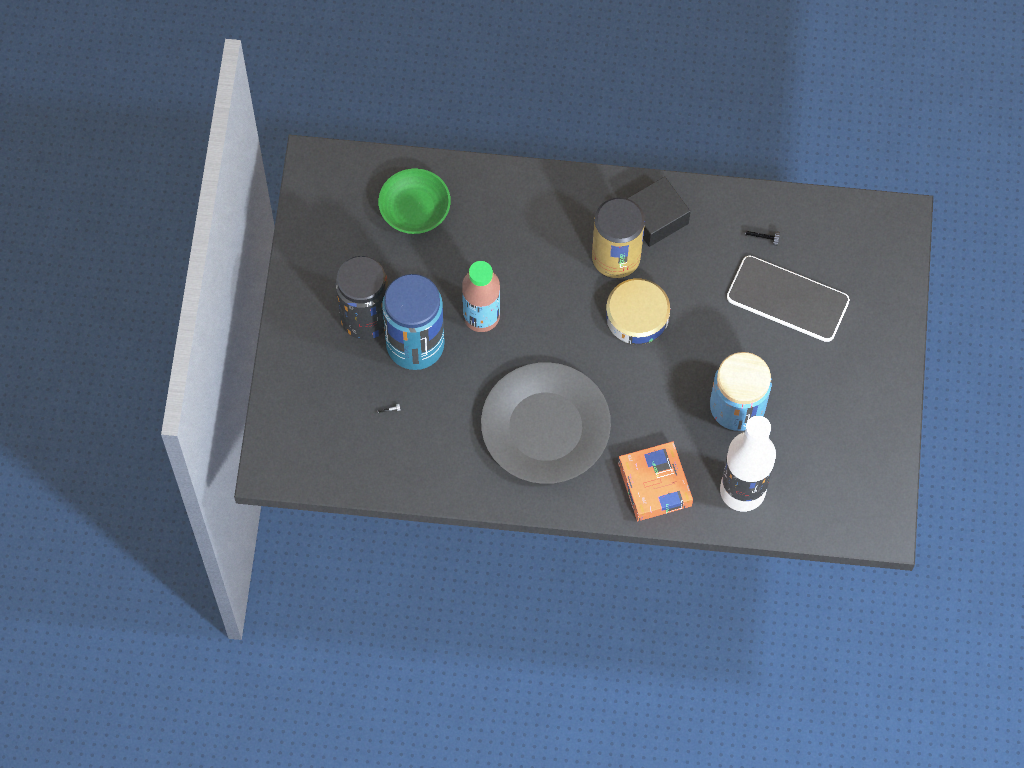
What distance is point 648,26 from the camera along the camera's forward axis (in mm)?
4522

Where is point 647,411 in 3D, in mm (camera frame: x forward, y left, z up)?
(3571, -179, -36)

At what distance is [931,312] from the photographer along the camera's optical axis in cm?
433.1

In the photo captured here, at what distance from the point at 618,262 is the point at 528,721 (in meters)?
0.840

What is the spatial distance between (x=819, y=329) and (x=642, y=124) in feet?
3.083

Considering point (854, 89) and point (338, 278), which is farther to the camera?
point (854, 89)

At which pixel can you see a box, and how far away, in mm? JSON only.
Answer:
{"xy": [655, 481], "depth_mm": 3504}

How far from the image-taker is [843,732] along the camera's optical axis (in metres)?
4.075

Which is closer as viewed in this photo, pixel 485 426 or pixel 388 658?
pixel 485 426

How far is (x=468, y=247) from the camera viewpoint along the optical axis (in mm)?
3658

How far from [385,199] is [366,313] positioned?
0.219m

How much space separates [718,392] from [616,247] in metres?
0.238

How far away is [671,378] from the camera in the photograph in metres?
3.588

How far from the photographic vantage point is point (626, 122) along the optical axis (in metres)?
4.455

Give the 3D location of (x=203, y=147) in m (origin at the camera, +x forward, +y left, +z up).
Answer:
(4.435, 0.507, 0.389)

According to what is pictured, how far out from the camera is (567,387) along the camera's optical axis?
3.572 metres

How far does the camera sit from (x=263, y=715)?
13.388 feet
